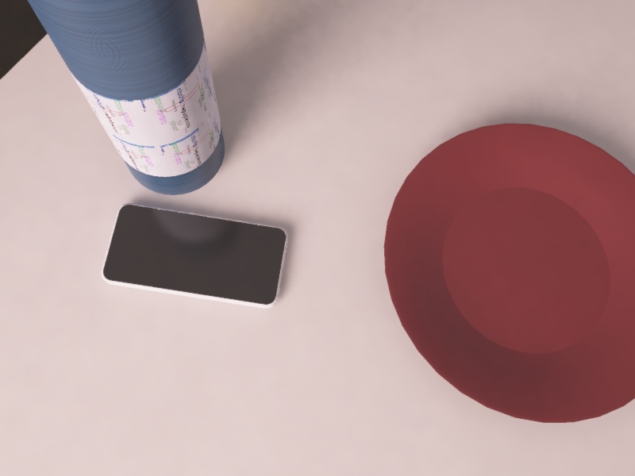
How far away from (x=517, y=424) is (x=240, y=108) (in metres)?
0.365

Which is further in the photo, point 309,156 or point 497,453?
point 309,156

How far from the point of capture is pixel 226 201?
49.2 cm

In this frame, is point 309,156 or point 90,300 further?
point 309,156

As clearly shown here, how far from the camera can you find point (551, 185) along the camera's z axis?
1.679 feet

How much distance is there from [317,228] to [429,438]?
19.6 centimetres

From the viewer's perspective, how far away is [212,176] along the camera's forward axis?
19.42 inches

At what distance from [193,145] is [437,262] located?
0.226 meters

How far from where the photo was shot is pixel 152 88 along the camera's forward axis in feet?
1.101

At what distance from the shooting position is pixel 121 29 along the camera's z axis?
11.13 inches

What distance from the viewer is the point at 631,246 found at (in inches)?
19.46

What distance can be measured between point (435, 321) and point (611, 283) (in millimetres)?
166

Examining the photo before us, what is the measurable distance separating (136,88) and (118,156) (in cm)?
18.1

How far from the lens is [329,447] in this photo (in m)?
0.436

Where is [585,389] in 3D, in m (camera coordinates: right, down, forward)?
(0.215, 0.122, 0.448)

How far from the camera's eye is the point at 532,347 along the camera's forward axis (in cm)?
46.8

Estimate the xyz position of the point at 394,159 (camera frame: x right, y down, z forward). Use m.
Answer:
(0.071, -0.073, 0.516)

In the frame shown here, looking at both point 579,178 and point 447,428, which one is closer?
point 447,428

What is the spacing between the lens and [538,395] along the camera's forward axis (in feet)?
1.456

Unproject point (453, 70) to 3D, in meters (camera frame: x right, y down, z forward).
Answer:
(0.134, -0.165, 0.550)

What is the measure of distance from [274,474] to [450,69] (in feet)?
1.322
